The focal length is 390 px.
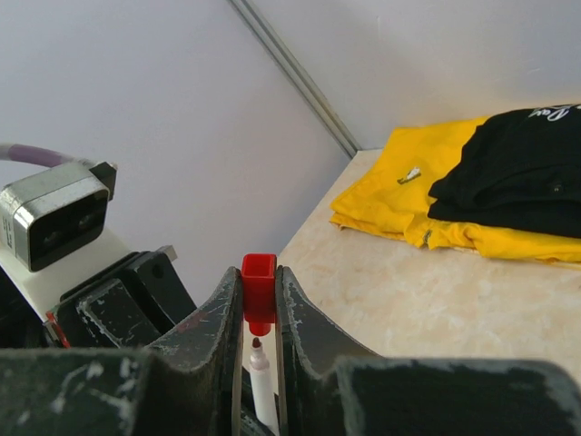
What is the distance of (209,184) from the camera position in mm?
817

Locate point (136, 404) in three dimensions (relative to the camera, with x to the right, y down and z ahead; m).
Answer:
(-0.012, 0.015, 0.031)

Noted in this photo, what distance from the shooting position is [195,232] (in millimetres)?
808

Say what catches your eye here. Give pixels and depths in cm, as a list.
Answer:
- red pen cap (259, 289): 12.9 cm

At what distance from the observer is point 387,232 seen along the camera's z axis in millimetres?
663

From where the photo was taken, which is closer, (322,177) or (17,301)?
(17,301)

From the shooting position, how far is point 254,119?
0.862 m

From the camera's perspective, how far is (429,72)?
27.03 inches

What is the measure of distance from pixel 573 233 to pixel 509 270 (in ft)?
0.262

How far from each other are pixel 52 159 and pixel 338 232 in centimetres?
61.3

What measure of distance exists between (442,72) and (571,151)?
0.259 metres

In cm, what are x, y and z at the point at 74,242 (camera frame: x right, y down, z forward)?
(-11.0, 1.2, 19.3)

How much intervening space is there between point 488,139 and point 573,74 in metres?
0.127

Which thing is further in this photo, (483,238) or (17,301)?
(483,238)

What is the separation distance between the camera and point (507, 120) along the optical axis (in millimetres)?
603

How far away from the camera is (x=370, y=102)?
83.3 centimetres

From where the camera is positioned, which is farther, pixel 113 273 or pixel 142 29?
pixel 142 29

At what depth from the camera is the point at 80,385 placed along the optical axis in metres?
0.031
